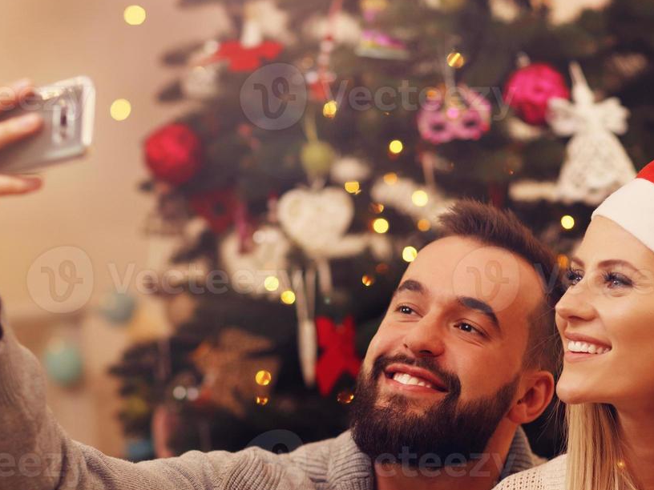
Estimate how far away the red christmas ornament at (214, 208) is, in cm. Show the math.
Opposite edges: (190, 208), (239, 208)
Real span ~ 9.1 cm
Apparent span = 239 - 190 = 49 px
Focal length ~ 1200 px
Depth = focal length * real span / apparent span = 1200 * 9.1 / 49 = 222.9 cm
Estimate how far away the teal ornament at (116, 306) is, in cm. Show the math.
Opposite edges: (99, 308), (137, 308)
Real span ~ 9.0 cm
Apparent span = 137 - 99 = 38 px
Depth = focal length * real span / apparent span = 1200 * 9.0 / 38 = 284.2 cm
